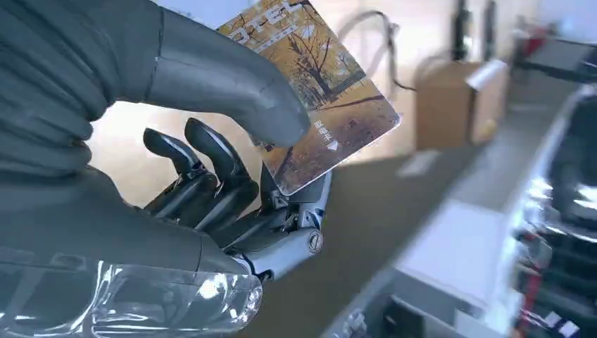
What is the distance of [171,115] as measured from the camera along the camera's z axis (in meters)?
0.311

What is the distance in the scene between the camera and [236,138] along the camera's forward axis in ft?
1.218
